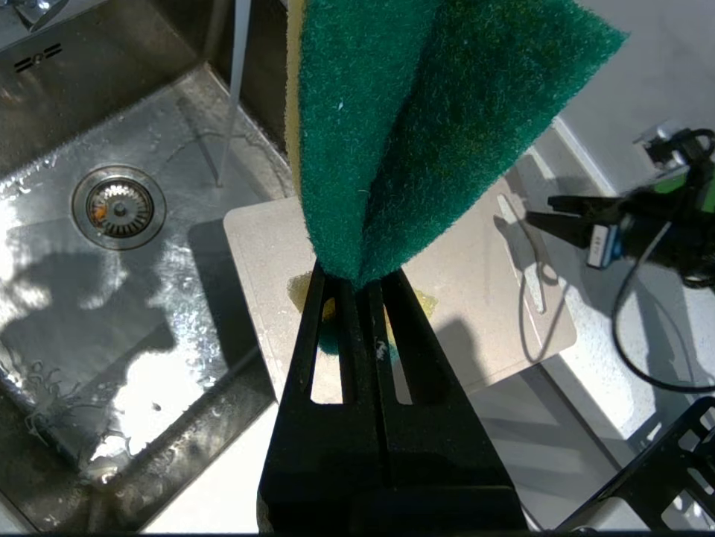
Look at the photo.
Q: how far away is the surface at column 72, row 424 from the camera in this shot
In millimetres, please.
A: Roughly 529 millimetres.
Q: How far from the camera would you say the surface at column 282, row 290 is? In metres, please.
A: I'd estimate 0.450 metres.
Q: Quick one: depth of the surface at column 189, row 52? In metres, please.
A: It's about 0.639 metres away.
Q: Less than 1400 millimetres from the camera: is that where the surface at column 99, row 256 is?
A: yes
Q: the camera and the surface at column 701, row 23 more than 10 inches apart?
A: yes
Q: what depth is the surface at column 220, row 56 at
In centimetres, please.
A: The surface at column 220, row 56 sits about 65.9 centimetres away.
